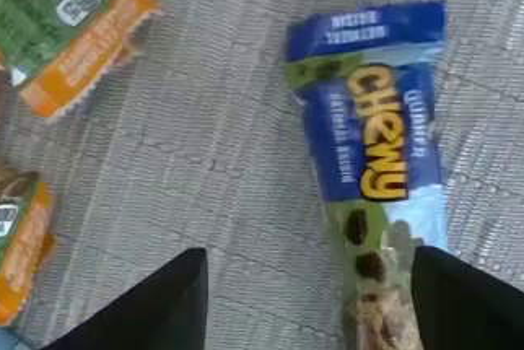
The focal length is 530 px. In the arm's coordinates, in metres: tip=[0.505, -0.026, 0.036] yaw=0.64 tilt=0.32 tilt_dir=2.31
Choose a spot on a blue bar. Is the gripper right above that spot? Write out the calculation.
Blue bar: pixel (373, 235)
Spot straight below the gripper: (303, 236)
Error right in the image ~ 0.017 m
Error up in the image ~ 0.003 m
Image right, in the arm's axes = (cos(yaw), sin(yaw)) = (cos(0.64), sin(0.64)) = (0.802, 0.597)
Image up, in the arm's axes = (-sin(yaw), cos(yaw)) = (-0.597, 0.802)
Move = error right * image right + error up * image up = 0.017 * (0.802, 0.597) + 0.003 * (-0.597, 0.802) = (0.012, 0.013) m
New position = tip + move = (0.505, -0.026) + (0.012, 0.013) = (0.517, -0.013) m
Length of the move = sqrt(0.012**2 + 0.013**2) = 0.018 m
Lined up (within 0.02 m)? 0.018 < 0.02, so yes
